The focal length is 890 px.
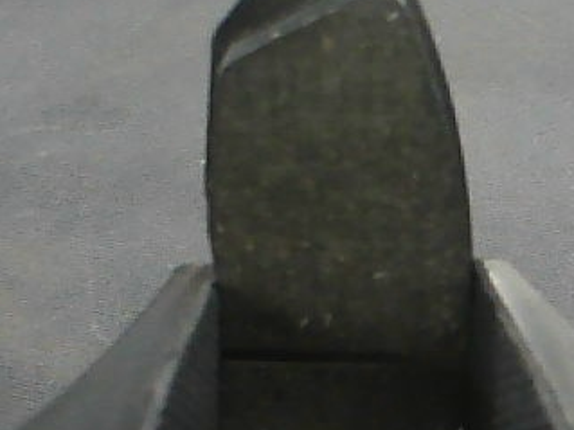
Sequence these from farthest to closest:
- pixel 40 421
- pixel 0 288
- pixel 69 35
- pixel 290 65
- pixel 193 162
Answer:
pixel 69 35 → pixel 193 162 → pixel 0 288 → pixel 290 65 → pixel 40 421

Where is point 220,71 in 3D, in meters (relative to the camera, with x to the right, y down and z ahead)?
(-0.008, -0.018, 0.111)

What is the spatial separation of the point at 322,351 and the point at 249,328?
0.010 m

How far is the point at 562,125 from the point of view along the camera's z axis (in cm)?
59.0

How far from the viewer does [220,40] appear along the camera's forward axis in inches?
4.49

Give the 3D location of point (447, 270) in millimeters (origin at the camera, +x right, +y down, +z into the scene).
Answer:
(21, 7, 118)

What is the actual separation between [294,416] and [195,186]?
1.551ft

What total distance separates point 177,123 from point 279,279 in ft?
1.790

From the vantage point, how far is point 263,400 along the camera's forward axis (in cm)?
12.2

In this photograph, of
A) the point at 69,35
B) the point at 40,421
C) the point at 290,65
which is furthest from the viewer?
the point at 69,35

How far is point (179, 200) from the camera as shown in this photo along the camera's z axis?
580 mm

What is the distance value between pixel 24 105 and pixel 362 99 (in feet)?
2.077

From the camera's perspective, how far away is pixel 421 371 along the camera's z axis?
0.121 metres

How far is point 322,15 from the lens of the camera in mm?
108

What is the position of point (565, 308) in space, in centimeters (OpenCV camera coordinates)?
(14.5, 4.9, 46.5)

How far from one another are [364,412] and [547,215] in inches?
16.75

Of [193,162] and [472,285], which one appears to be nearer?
[472,285]

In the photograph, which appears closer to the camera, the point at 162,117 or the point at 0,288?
the point at 0,288

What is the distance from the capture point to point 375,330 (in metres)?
0.119

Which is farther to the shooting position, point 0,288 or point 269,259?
point 0,288

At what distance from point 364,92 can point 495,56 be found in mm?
589

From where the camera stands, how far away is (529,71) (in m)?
0.647

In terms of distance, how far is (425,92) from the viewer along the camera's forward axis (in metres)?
0.111
